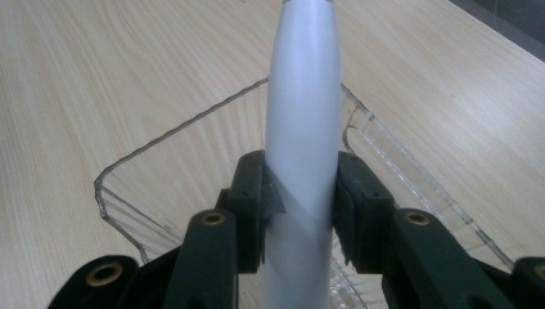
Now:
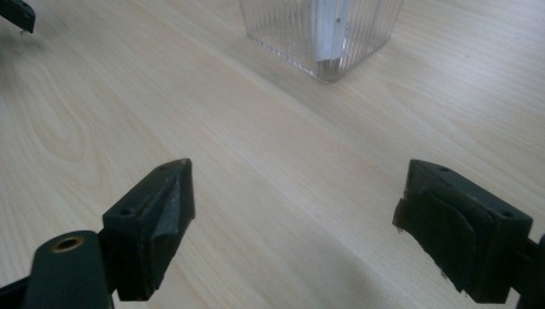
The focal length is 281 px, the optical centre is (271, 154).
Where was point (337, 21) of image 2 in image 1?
out of view
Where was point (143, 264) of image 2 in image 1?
on the gripper
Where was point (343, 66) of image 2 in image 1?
out of view
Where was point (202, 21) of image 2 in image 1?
[142, 195]
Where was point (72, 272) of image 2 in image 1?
on the gripper
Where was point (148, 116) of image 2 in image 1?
out of view
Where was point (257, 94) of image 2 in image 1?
out of view
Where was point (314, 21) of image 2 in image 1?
out of view
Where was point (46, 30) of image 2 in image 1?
out of view
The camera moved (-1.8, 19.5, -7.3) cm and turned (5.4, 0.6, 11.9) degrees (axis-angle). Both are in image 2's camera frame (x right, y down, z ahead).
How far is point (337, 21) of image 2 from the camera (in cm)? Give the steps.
Same point in image 1: out of view, so can't triangulate
Estimated depth ≈ 16.4 cm
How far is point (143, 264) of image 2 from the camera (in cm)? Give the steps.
Same point in image 1: it moves with the camera, so can't triangulate
Estimated depth ≈ 6.6 cm
